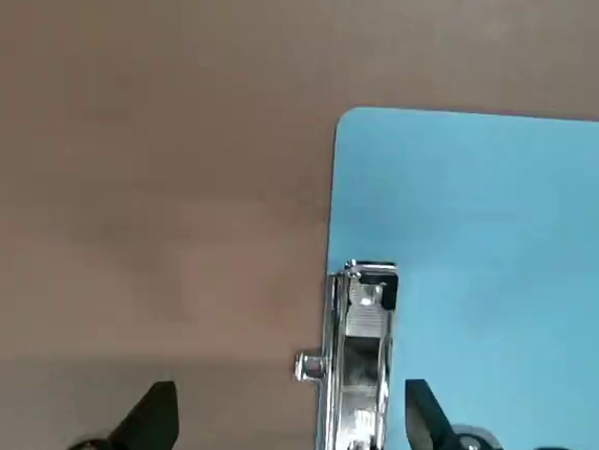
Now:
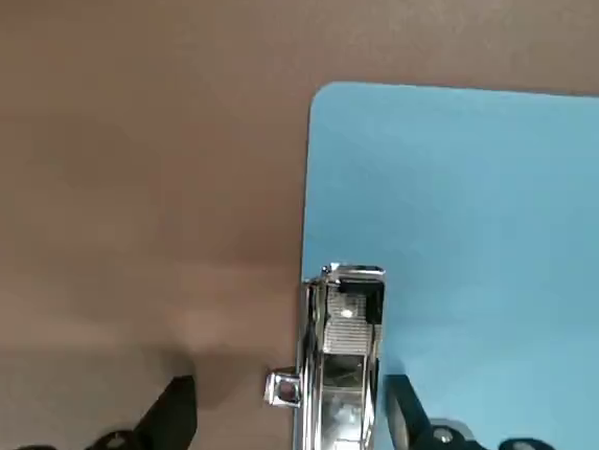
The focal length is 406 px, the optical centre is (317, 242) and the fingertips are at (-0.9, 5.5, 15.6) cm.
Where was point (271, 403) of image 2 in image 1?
[299, 378]
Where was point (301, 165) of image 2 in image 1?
[327, 178]
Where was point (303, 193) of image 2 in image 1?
[329, 200]
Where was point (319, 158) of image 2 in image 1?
[344, 171]
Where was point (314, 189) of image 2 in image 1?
[339, 198]
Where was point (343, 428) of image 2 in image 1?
[361, 401]
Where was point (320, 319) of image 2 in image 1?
[343, 306]
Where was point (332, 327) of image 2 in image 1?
[353, 313]
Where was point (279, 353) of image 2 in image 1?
[306, 336]
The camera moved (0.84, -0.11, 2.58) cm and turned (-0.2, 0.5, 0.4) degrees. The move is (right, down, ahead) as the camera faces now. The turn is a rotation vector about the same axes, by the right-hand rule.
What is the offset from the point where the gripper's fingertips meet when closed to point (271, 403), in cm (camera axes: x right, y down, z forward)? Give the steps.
Match in image 1: (299, 378)
Lens distortion: small
Corrected for the turn = (299, 378) rotated by (0.2, -0.5, -0.4) degrees = (296, 377)
Disparity in y = 377 - 403 = -26 px
Pixels from centre = 377 - 242 = 135 px
Depth = (focal length * move down - pixels from centre * move ahead) / disparity = (406 * (-0.11) - 135 * 2.58) / (-26) = (-44.66 - 348.3) / (-26) = -392.96 / (-26) = 15.1 cm
Right of the camera = (x - centre x) * depth / focal length = (271 - 317) * 15.1 / 406 = -1.7 cm
Down from the camera = (y - centre y) * depth / focal length = (403 - 242) * 15.1 / 406 = 6.0 cm
From the fingertips = (right, down, depth) - fingertips = (-1.7, 6.0, 15.1) - (-0.9, 5.5, 15.6) = (-0.8, 0.5, -0.5) cm
Between the fingers? yes
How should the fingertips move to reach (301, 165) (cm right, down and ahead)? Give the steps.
Match in image 1: (327, 178)
Lens distortion: small
Corrected for the turn = (327, 178) rotated by (0.2, -0.5, -0.4) degrees = (323, 177)
Disparity in x = 323 - 301 = 22 px
Pixels from centre = 323 - 317 = 6 px
Depth = (focal length * move right - pixels from centre * move ahead) / disparity = (406 * 0.84 - 6 * 2.58) / 22 = (341.04 - 15.48) / 22 = 325.56 / 22 = 14.8 cm
Right of the camera = (x - centre x) * depth / focal length = (301 - 317) * 14.8 / 406 = -0.6 cm
Down from the camera = (y - centre y) * depth / focal length = (165 - 242) * 14.8 / 406 = -2.8 cm
From the fingertips = (right, down, depth) - fingertips = (-0.6, -2.8, 14.8) - (-0.9, 5.5, 15.6) = (0.3, -8.3, -0.8) cm
Between the fingers? no
